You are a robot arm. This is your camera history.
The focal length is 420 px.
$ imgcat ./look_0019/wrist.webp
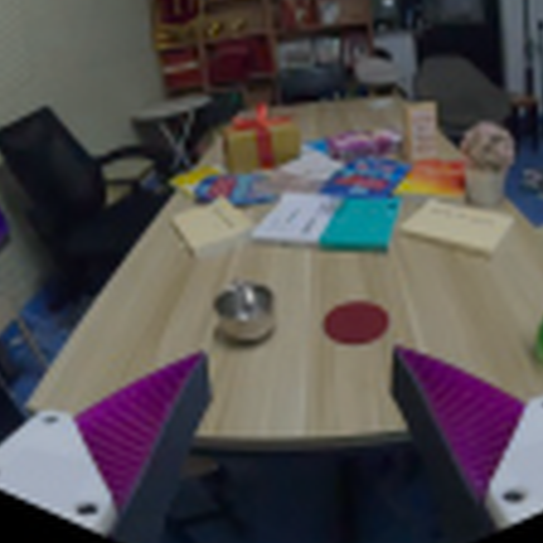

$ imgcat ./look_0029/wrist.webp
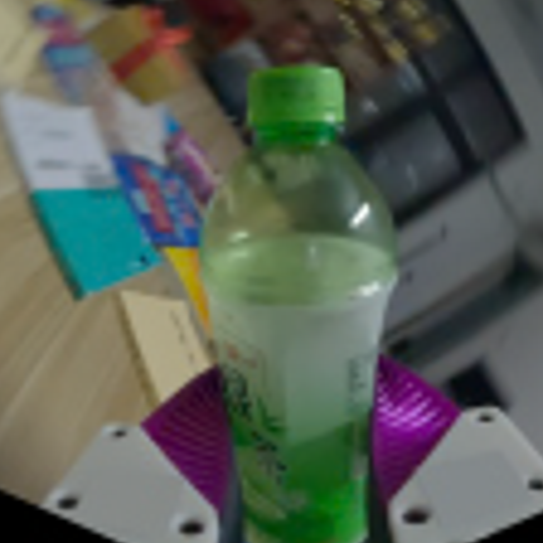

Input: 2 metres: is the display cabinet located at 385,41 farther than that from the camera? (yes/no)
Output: yes
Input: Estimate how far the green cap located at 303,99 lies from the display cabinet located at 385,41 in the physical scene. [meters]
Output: It's about 3.31 metres.
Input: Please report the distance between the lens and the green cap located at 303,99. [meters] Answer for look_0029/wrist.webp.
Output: Estimated at 0.10 metres.
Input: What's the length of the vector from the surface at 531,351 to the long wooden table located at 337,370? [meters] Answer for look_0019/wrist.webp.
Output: 0.24 metres or so.
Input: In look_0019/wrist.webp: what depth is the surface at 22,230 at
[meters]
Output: It's about 1.82 metres away.
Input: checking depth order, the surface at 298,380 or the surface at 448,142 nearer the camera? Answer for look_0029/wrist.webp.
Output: The surface at 298,380 sits closer.
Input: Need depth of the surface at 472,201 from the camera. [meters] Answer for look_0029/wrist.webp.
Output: 3.40 metres.
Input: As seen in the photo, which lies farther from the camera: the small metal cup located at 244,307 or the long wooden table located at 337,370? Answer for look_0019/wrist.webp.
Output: I think the small metal cup.
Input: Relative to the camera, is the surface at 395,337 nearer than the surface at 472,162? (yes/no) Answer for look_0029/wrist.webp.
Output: no
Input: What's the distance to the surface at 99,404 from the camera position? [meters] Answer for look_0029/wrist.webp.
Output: Roughly 0.37 metres from the viewpoint.
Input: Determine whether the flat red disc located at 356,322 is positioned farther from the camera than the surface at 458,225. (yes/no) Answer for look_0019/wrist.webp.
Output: no
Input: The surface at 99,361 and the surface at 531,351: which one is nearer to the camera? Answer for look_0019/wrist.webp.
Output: The surface at 531,351 is closest.
